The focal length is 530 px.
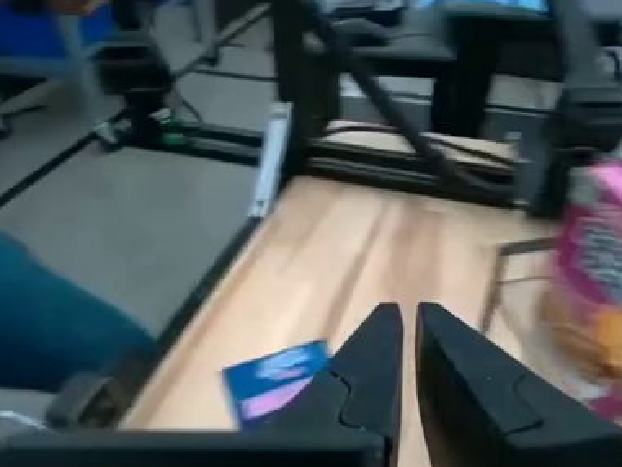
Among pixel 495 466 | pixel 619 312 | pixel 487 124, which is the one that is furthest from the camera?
pixel 487 124

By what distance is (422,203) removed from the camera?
0.719 meters

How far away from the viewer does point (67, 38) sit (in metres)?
3.049

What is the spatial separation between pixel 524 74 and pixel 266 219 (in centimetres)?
62.8

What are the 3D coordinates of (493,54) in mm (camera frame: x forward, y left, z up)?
(996, -356, 348)

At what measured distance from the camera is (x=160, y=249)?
2178mm

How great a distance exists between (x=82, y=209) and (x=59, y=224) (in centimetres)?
12.9

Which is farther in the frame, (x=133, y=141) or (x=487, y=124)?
(x=487, y=124)

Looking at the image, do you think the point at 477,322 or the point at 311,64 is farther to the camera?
the point at 311,64

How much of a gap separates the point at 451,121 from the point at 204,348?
0.808 metres

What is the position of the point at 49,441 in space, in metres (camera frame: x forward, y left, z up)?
(0.036, 0.017, -0.014)

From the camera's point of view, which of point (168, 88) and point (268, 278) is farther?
point (168, 88)

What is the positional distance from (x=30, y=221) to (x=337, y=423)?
2.660 meters

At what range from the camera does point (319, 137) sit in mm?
816

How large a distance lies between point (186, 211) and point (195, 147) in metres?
1.569

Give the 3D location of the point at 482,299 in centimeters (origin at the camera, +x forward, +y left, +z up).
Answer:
(56.2, -18.8, -7.2)

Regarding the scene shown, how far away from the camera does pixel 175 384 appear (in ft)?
1.615

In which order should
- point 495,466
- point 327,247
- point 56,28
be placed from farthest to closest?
1. point 56,28
2. point 327,247
3. point 495,466

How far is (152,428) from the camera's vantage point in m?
0.479

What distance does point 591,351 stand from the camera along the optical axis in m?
0.268

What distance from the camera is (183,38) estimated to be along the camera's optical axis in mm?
3941

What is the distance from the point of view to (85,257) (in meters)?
2.169

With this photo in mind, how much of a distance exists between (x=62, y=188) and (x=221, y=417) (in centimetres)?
246.3
